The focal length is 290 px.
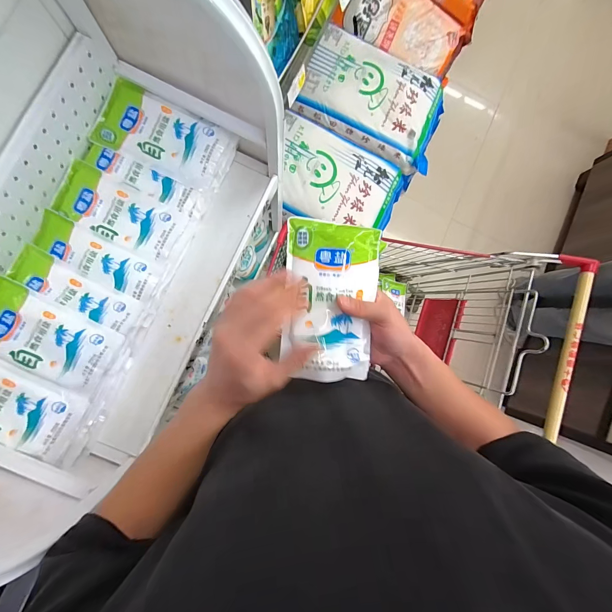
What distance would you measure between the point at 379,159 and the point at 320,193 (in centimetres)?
26.8

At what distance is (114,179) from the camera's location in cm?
46.2

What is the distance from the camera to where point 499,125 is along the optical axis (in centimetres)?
168.7

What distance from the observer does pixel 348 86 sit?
101.5cm

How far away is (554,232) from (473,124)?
0.814 meters

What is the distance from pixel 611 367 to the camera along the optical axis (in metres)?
1.055

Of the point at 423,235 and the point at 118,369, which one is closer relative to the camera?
the point at 118,369

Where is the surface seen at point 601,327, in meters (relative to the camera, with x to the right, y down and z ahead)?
(1.179, 0.086, 1.152)

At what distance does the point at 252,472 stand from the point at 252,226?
0.399 m

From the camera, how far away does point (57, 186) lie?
450mm

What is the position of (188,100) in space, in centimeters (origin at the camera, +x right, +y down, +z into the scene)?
(-18.8, -33.0, 47.0)

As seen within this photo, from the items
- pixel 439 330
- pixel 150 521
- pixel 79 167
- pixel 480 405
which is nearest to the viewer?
pixel 150 521

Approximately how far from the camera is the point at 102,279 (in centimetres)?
44.5

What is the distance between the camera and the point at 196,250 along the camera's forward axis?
521 mm

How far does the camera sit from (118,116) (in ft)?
1.517

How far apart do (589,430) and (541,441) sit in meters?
1.126

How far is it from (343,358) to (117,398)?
411 millimetres

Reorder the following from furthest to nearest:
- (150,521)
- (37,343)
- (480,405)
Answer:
(37,343) → (480,405) → (150,521)

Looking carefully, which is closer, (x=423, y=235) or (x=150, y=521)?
(x=150, y=521)

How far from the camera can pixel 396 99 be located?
101.6 centimetres

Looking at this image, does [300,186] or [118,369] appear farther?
[300,186]

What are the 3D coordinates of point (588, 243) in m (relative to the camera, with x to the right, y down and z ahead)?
(1.422, -0.313, 1.458)

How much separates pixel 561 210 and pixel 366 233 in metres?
2.059
